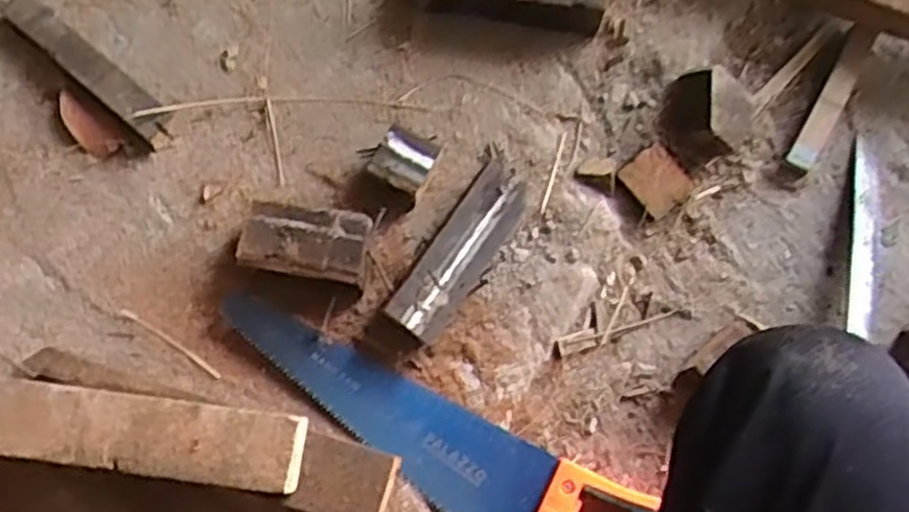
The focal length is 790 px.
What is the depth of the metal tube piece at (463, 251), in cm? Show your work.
Endpoints: (513, 176), (405, 329)
Real span ≈ 16.0 cm
Span in pixels = √((513 - 405)² + (329 - 176)²) = 187 px
Distance from the camera = focal length × real span / span in pixels = 790 × 16.0 / 187 = 67.6 cm
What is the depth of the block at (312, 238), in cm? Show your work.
Endpoints: (241, 229), (365, 250)
Real span ≈ 10.7 cm
Span in pixels = √((365 - 241)² + (250 - 229)²) = 126 px
Distance from the camera = focal length × real span / span in pixels = 790 × 10.7 / 126 = 67.1 cm
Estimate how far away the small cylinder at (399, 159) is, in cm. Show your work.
Endpoints: (375, 148), (429, 175)
Real span ≈ 5.3 cm
Span in pixels = √((429 - 375)² + (175 - 148)²) = 60 px
Distance from the camera = focal length × real span / span in pixels = 790 × 5.3 / 60 = 69.8 cm
